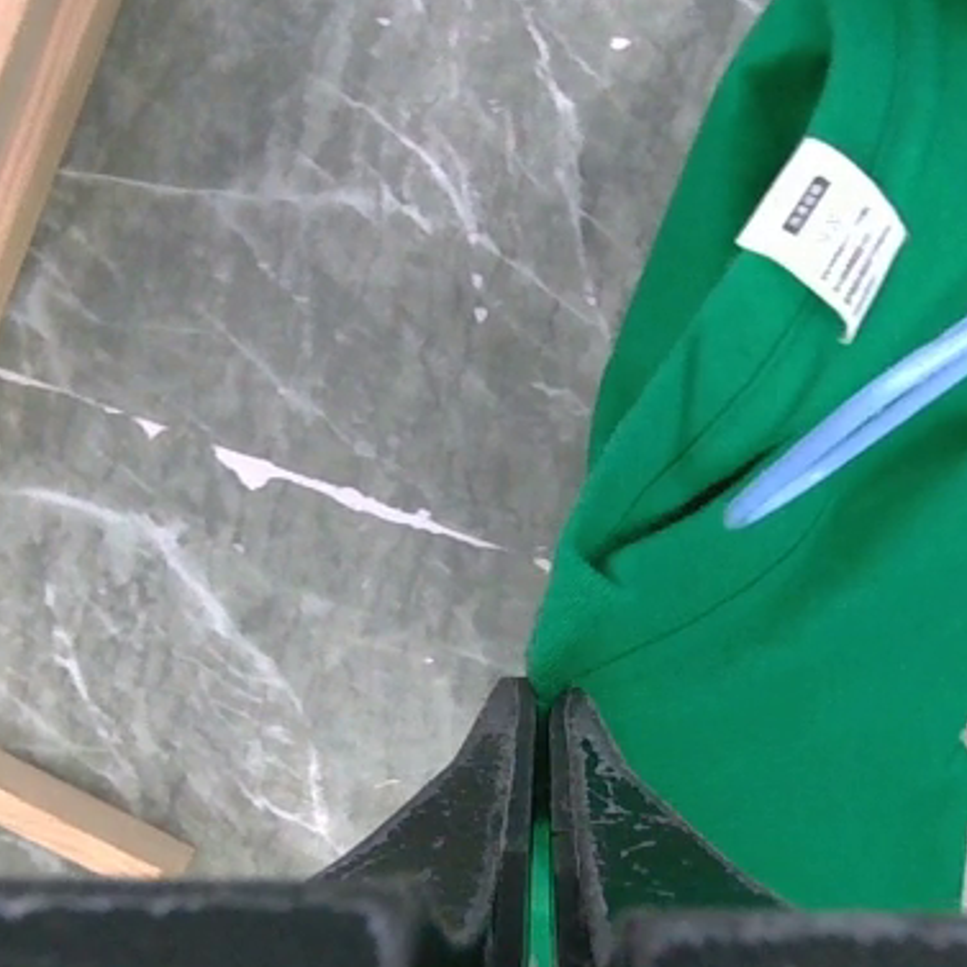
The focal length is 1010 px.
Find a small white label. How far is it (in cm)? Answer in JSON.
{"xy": [824, 221], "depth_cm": 19.9}
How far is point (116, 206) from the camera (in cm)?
33.1
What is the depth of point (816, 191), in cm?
19.9
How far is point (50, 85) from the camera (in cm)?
31.3
